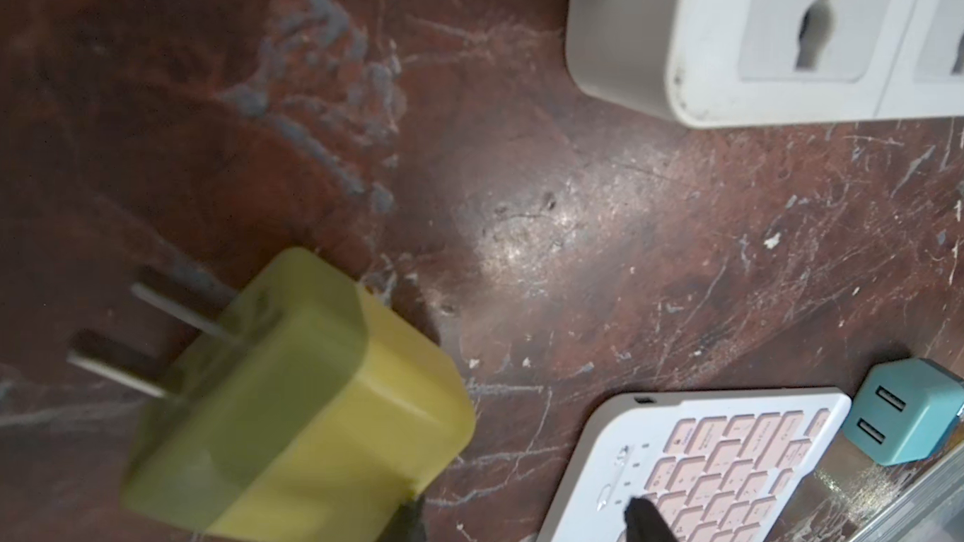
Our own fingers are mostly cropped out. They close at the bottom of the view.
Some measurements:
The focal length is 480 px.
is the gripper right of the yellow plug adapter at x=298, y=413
yes
